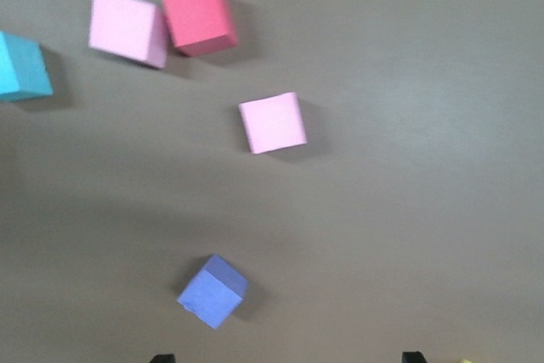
Scanning the photo from the right edge inward, does the pink block @ (x=127, y=24) show up earlier than the pink cube @ (x=272, y=119)?
No
Which horizontal direction in the image must a gripper holding the pink block @ (x=127, y=24) go to deliver it to the purple block @ (x=215, y=292), left or right?
Right
